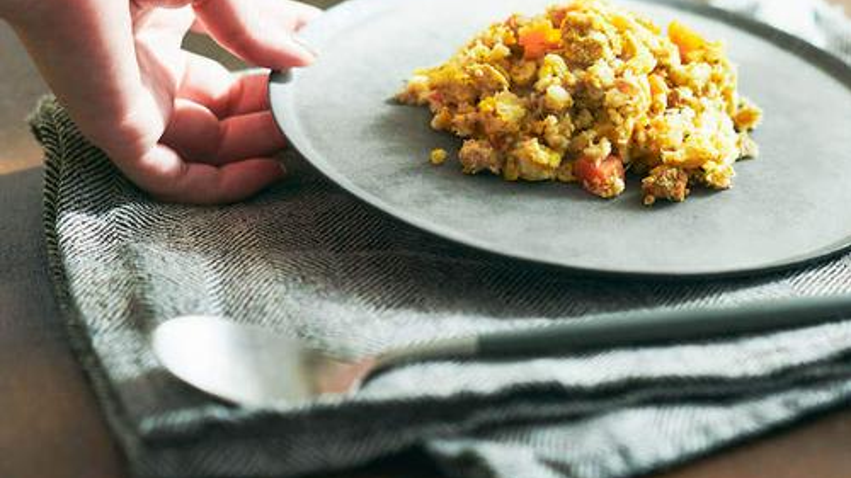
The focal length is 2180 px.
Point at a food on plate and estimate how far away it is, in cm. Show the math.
Position in the image: (591, 102)
Edges: (407, 82), (758, 119)
Span in pixels = √((758 − 407)² + (119 − 82)²) = 353 px
Real span ≈ 10.6 cm
Depth = focal length × real span ÷ span in pixels = 2180 × 10.6 ÷ 353 = 65.5 cm
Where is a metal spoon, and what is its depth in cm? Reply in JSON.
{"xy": [336, 376], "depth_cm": 56.4}
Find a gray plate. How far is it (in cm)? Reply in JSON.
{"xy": [571, 227], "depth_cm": 62.2}
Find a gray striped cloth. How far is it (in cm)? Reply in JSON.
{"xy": [611, 405], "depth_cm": 56.2}
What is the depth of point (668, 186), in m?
0.640
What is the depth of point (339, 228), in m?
0.635
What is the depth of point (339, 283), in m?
0.608
